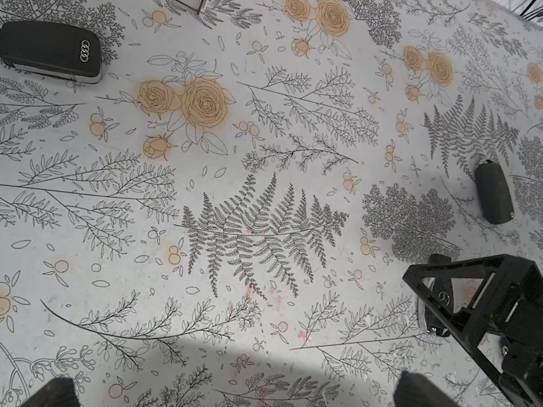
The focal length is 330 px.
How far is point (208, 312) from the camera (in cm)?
26.2
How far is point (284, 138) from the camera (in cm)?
30.6
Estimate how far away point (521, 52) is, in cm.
44.4
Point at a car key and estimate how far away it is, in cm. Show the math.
Position in the image: (55, 49)
Edge pixels: (44, 74), (54, 22)
Size in pixels = sqrt((54 - 44)**2 + (74 - 22)**2) = 53 px
True size ~ 3.5 cm
Depth = focal length * true size / size in pixels = 330 * 3.5 / 53 = 21.8 cm
